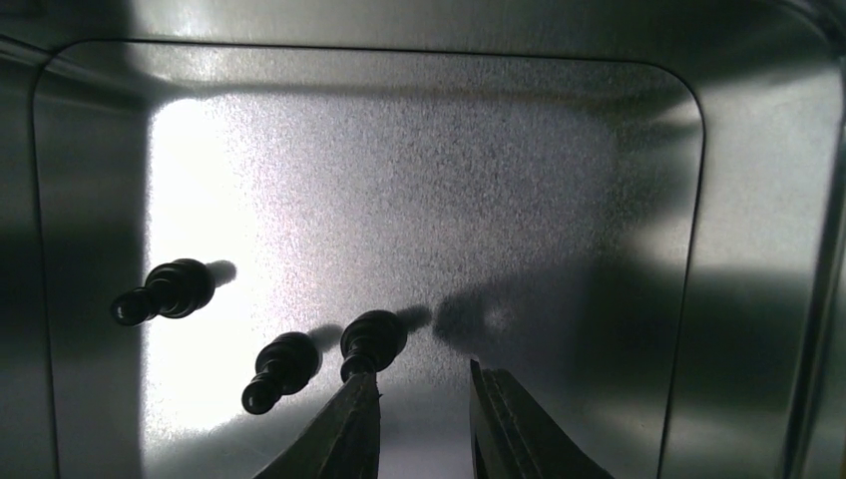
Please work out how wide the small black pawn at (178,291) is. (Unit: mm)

13 millimetres wide.

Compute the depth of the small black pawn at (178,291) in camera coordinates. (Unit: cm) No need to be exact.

Looks like 11 centimetres.

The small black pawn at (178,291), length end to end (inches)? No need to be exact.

That's around 1 inch.

